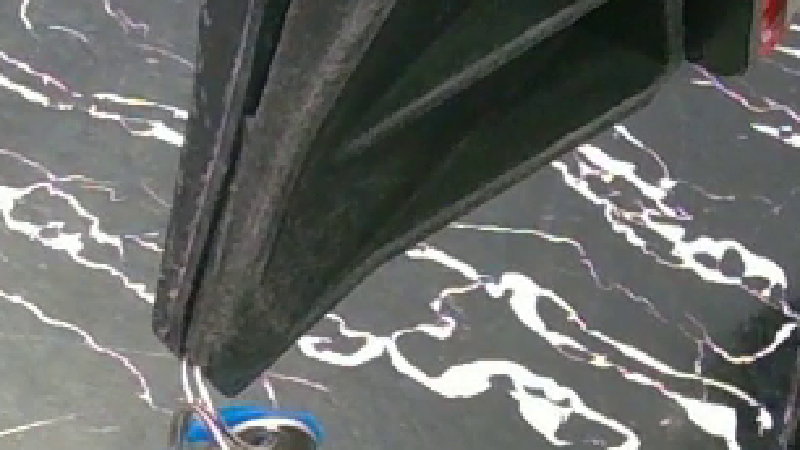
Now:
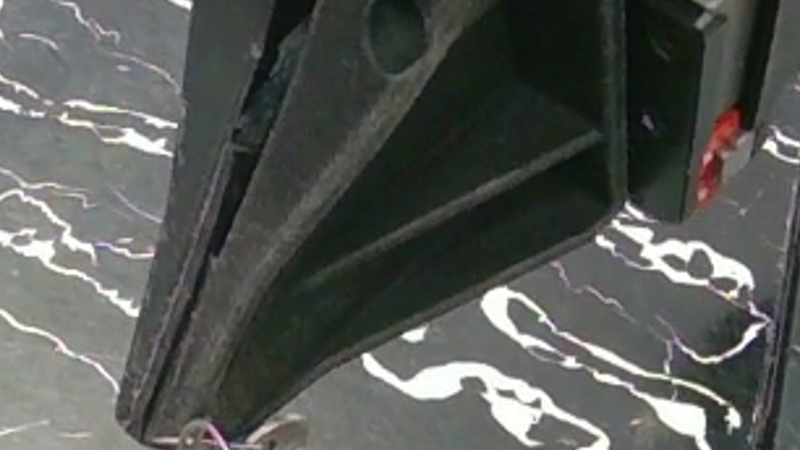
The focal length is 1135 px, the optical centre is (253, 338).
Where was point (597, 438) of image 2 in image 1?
[626, 438]
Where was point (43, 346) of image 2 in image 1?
[70, 340]
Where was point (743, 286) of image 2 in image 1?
[776, 285]
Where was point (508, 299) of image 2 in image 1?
[537, 296]
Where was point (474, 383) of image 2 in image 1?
[502, 380]
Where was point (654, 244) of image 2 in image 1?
[686, 242]
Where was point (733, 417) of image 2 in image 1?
[764, 418]
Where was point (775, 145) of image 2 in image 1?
out of view
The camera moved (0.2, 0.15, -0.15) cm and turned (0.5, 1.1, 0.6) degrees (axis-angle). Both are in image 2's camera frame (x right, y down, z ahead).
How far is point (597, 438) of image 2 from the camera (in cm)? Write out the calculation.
Match in image 1: (626, 438)
Lens distortion: small
Without the rotation = (626, 438) rotated by (-0.5, -1.1, -0.6) degrees = (603, 444)
Parallax in x = 603 - 597 = 6 px, too small to triangulate
Estimated depth ≈ 37.4 cm
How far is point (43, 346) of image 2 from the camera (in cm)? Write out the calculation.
Match in image 1: (70, 340)
Lens distortion: small
Without the rotation = (70, 340) rotated by (-0.5, -1.1, -0.6) degrees = (48, 352)
Parallax in y = 352 - 346 = 6 px, too small to triangulate
Estimated depth ≈ 35.4 cm
